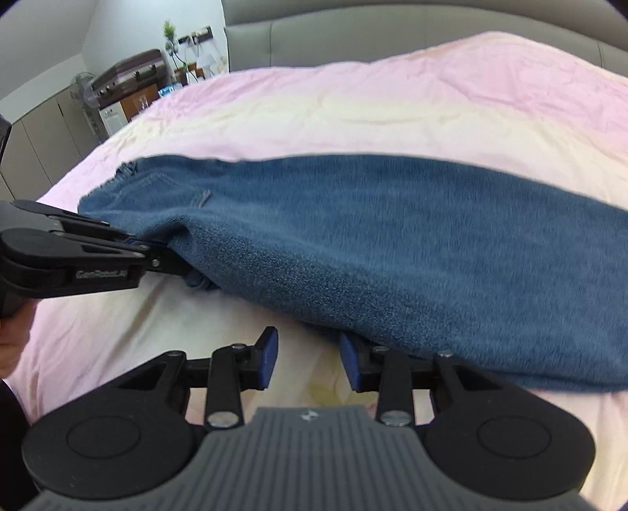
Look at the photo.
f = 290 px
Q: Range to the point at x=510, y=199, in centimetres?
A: About 24.1 centimeters.
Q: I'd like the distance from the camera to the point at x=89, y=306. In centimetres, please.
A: About 25.1 centimeters.
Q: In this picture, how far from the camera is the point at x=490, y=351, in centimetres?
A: About 15.0 centimeters.
